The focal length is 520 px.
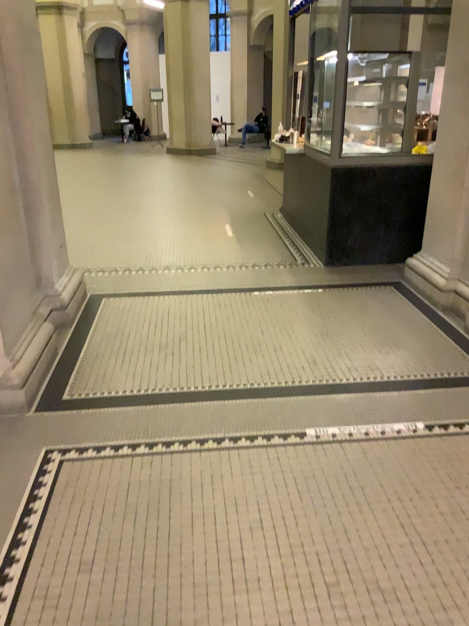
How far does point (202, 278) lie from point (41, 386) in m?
2.01

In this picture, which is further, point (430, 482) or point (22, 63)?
point (22, 63)

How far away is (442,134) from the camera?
3.93m

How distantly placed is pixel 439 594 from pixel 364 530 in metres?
0.33

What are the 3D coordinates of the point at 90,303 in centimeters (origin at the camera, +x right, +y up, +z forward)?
(-113, 2, 412)

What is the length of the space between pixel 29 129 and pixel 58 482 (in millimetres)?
2115

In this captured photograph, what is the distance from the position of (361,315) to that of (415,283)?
0.85m

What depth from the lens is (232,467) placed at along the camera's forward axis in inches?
91.1

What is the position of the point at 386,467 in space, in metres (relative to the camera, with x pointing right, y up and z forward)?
(0.67, -0.71, 2.29)

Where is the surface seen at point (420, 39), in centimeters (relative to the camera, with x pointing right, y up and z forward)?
(161, 230, 448)

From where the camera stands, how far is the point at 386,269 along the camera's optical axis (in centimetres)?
486

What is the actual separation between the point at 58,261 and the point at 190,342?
1.23 m

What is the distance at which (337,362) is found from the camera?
321 centimetres

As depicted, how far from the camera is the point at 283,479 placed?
2.23m

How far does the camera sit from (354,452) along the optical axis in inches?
94.2

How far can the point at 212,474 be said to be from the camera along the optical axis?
2268mm

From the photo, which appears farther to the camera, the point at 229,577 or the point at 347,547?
the point at 347,547

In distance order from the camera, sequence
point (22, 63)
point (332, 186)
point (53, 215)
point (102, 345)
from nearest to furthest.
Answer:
1. point (22, 63)
2. point (102, 345)
3. point (53, 215)
4. point (332, 186)

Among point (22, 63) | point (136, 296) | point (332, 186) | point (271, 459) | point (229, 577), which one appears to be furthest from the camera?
point (332, 186)

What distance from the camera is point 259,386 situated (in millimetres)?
2945

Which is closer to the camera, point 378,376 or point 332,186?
point 378,376

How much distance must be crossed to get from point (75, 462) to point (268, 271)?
281 centimetres

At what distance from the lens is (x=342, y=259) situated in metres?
4.95
